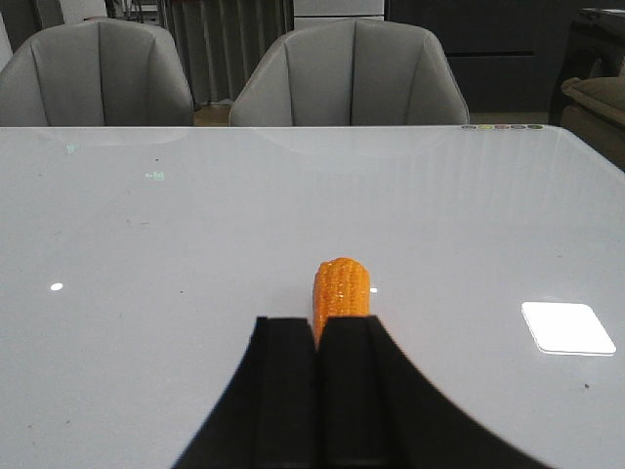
(1) Estimate the distance from the camera to the surface at (349,84). (in centimetres) Format: JSON
Solution: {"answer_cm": 102.2}
(2) Measure how far the surface at (283,95) and the surface at (137,135) are from each other. (in centimetres) Format: JSON
Solution: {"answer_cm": 31.2}
(3) Measure how far the surface at (587,233) and the corn near (342,285) are from each other. (in centimetres) Format: JSON
Solution: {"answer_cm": 31.3}
